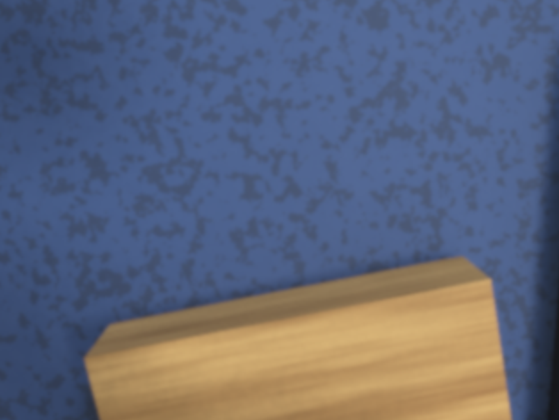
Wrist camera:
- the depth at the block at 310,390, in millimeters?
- 126 mm
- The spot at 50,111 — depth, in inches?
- 5.4 in
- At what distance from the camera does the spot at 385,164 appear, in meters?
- 0.140 m
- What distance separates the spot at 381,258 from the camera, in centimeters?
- 14.2 cm
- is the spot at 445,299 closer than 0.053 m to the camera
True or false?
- False
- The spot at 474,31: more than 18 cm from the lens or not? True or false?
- False
